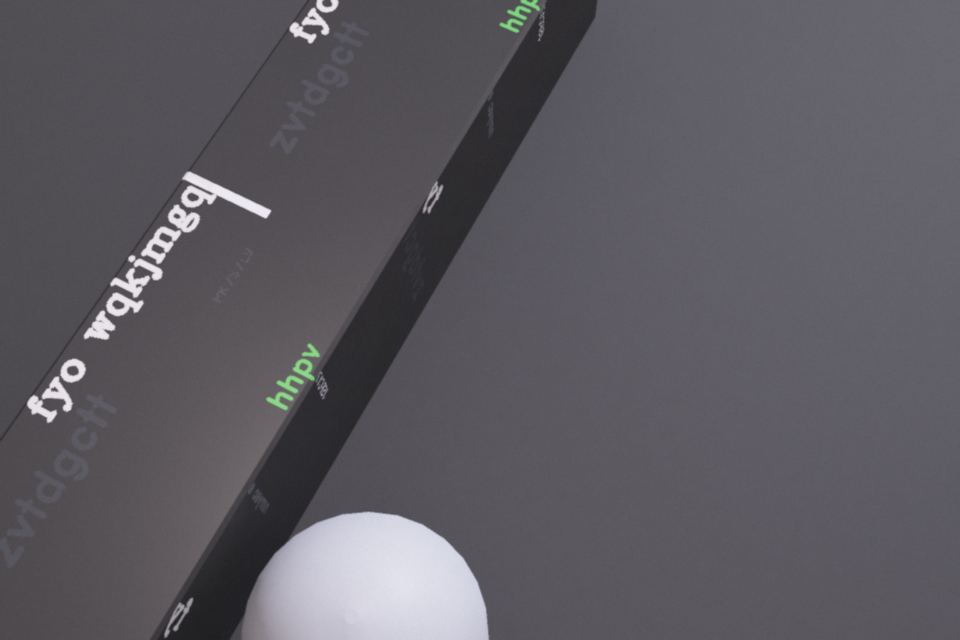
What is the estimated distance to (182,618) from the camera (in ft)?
0.651

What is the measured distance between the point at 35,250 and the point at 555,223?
114 mm

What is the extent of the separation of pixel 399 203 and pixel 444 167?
0.011 metres

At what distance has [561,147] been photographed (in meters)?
0.272

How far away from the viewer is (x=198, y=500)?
7.84 inches

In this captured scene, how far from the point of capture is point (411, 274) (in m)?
0.235

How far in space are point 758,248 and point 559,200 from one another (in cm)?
4.5

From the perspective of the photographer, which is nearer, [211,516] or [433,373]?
[211,516]

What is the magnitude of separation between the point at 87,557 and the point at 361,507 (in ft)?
0.197

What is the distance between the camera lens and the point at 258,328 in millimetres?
211

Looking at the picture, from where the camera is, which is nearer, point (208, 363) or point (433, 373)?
point (208, 363)

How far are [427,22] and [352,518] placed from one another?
9.7cm

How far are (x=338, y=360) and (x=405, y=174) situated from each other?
0.121ft

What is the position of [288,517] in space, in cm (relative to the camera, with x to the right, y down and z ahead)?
(-3.7, 3.8, 23.0)

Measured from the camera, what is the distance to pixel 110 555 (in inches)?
7.71

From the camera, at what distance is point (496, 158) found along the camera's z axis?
25.7cm

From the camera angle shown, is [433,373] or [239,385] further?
[433,373]

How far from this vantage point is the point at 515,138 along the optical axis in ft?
0.867

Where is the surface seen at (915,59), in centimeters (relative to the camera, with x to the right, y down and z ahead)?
(10.1, -6.0, 27.9)

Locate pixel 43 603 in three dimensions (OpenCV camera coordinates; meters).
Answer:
(-0.070, 0.046, 0.193)

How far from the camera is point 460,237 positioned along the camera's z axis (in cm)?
25.8
